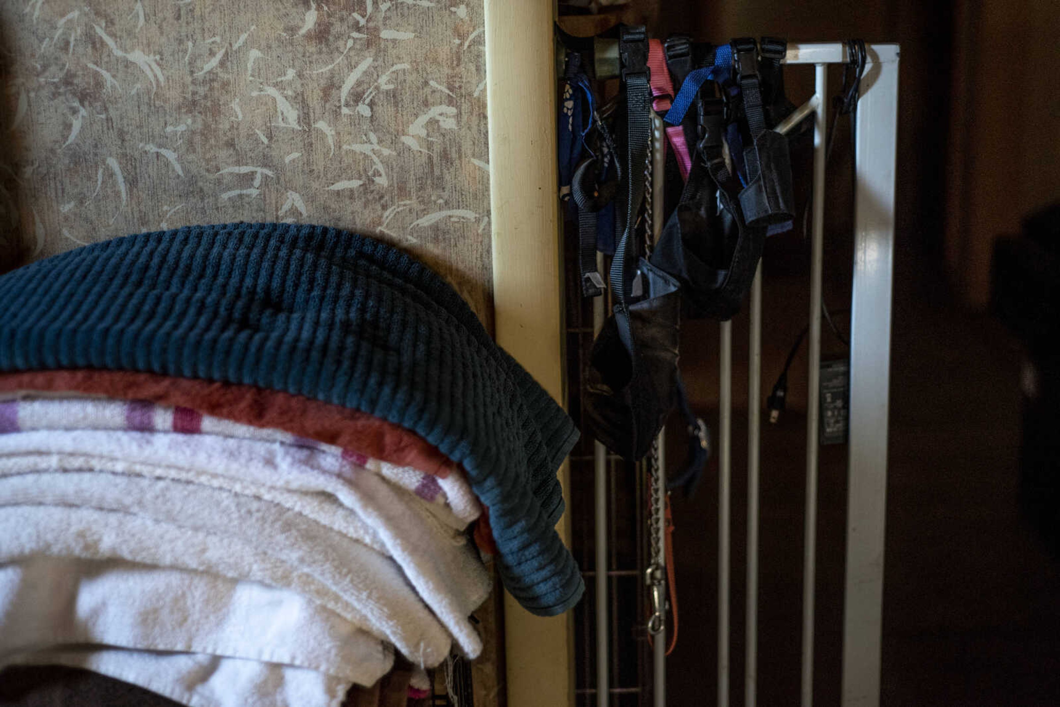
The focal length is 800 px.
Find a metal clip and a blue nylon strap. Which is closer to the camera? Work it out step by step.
Metal clip: pixel (656, 598), depth ≈ 87.4 cm
Blue nylon strap: pixel (699, 82), depth ≈ 74.9 cm
Compare the depths: 74.9 < 87.4
Closer: blue nylon strap
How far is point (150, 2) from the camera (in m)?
0.675
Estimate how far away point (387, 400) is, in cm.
49.0
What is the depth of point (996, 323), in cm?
113.5
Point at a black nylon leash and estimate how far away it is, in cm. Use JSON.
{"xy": [633, 164], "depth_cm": 74.6}
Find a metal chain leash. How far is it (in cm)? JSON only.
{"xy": [653, 457], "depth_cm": 87.1}
